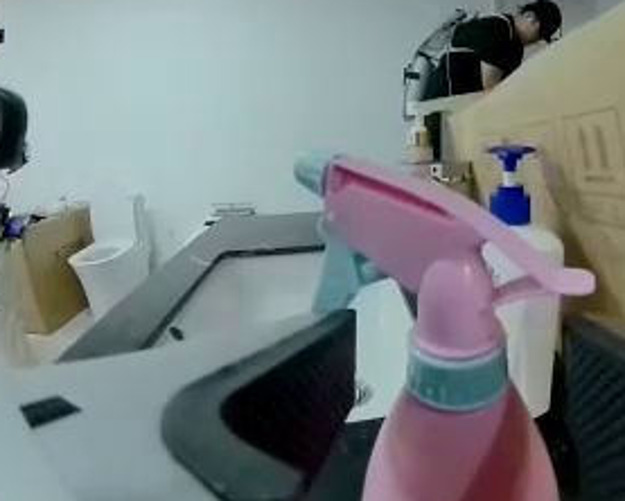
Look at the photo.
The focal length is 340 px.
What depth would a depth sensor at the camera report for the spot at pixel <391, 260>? Roughly 3.8 inches.
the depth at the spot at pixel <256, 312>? Roughly 23.3 inches.
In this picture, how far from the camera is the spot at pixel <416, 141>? Roughly 19.5 inches.
